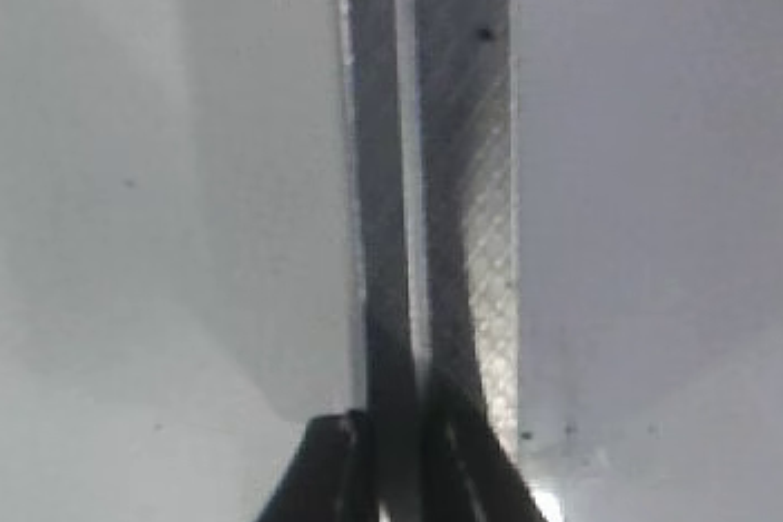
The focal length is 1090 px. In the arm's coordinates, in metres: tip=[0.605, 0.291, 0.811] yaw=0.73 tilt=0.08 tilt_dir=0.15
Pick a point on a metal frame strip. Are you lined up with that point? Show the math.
Metal frame strip: at (424, 43)
Where the gripper would land: (389, 412)
Offset right in the image ≈ 0.003 m
Offset up in the image ≈ 0.047 m
Image right, in the arm's axes = (cos(yaw), sin(yaw)) = (cos(0.73), sin(0.73)) = (0.745, 0.667)
Image up, in the arm's axes = (-sin(yaw), cos(yaw)) = (-0.667, 0.745)
Move = offset right * image right + offset up * image up = 0.003 * (0.745, 0.667) + 0.047 * (-0.667, 0.745) = (-0.029, 0.037) m
Target = tip + move = (0.605, 0.291) + (-0.029, 0.037) = (0.576, 0.328) m
Length of the move = sqrt((-0.029)^2 + 0.037^2) = 0.047 m
Lined up (within 0.02 m)? 0.047 >= 0.02, so no
